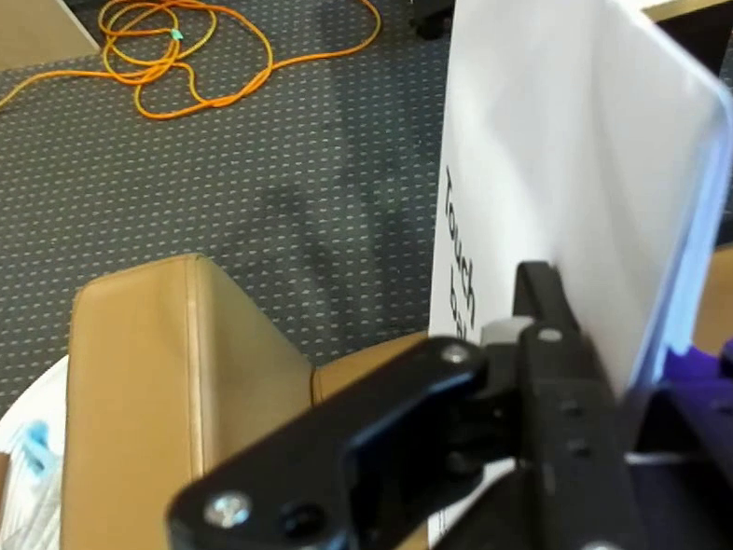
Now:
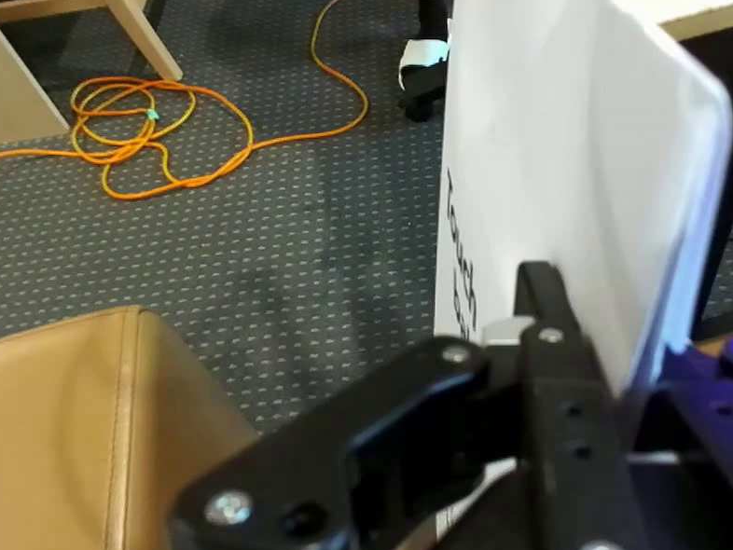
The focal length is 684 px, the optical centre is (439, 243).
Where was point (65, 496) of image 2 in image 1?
[161, 395]
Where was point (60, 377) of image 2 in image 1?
[144, 310]
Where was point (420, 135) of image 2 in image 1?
[430, 54]
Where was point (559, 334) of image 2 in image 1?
on the gripper
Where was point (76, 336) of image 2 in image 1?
[149, 278]
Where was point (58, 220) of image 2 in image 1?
[98, 139]
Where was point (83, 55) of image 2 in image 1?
out of view
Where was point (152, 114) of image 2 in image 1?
[176, 33]
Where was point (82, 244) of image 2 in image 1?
[123, 162]
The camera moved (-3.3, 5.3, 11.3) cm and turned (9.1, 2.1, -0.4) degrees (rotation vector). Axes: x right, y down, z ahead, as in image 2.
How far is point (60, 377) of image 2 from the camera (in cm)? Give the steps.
In image 1: (144, 310)
Lens distortion: small
With the camera's turn undone = (144, 310) rotated by (-9.1, -2.1, 0.4) degrees = (104, 422)
Parallax in y = 422 − 377 = 45 px
Pixels from centre = 422 − 243 = 179 px
Depth = (focal length × move down − pixels from centre × move ahead) ÷ parallax = (684 × 5.3 − 179 × 11.3) ÷ 45 = (3625.2 − 2022.7) ÷ 45 = 1602.5 ÷ 45 = 35.6 cm
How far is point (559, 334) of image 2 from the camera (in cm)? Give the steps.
In image 1: it moves with the camera, so can't triangulate
Estimated depth ≈ 12.9 cm
